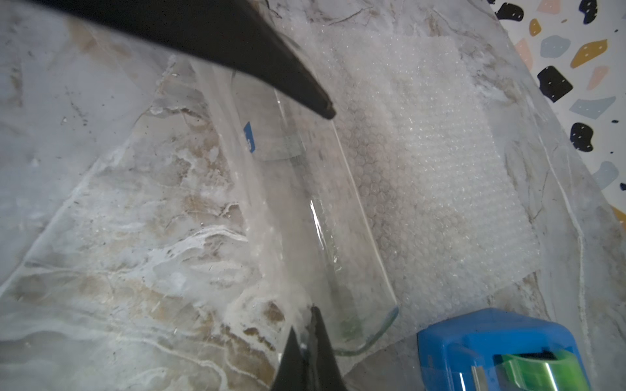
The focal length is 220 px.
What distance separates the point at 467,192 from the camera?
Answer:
0.25 meters.
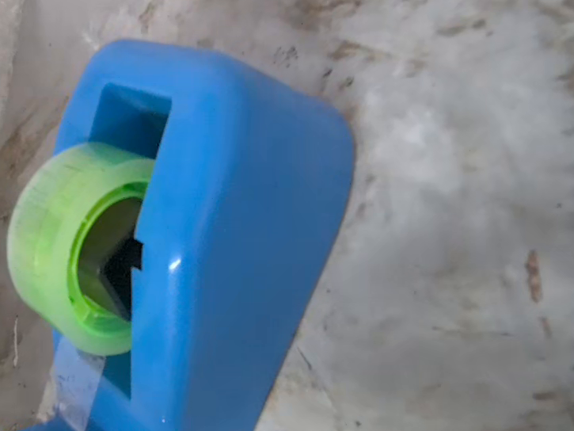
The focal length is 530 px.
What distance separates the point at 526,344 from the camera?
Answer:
0.12 meters.
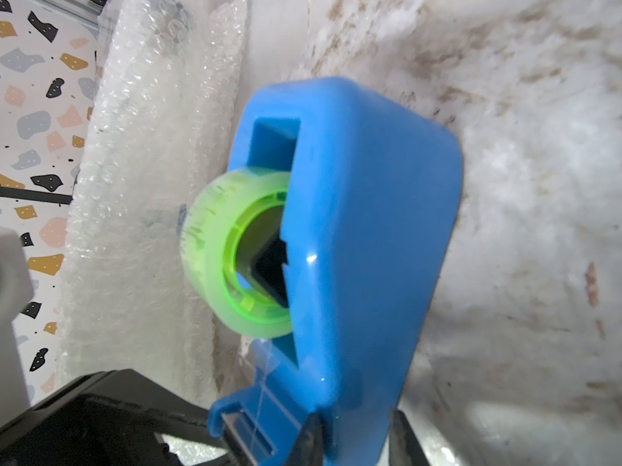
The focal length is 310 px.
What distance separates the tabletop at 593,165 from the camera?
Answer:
0.07 meters.
